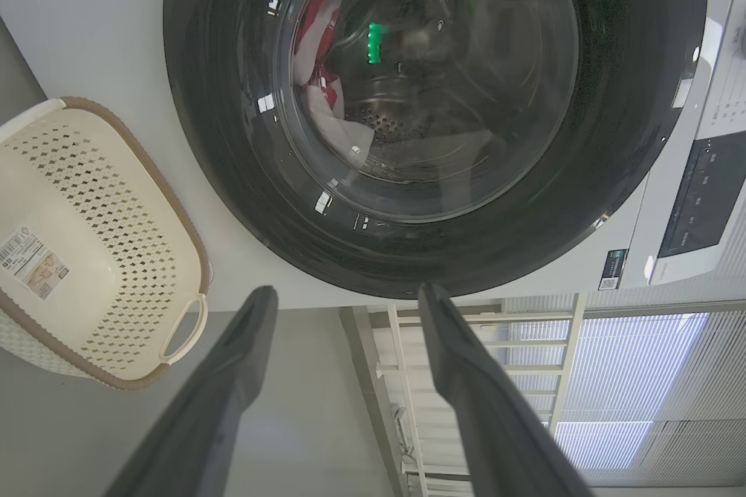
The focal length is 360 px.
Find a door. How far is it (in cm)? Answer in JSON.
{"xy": [212, 126], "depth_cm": 38.0}
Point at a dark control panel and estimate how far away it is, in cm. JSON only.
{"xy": [704, 192], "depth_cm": 39.8}
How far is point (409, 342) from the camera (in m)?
1.842
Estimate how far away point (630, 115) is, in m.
0.316
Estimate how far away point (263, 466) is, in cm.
92.1
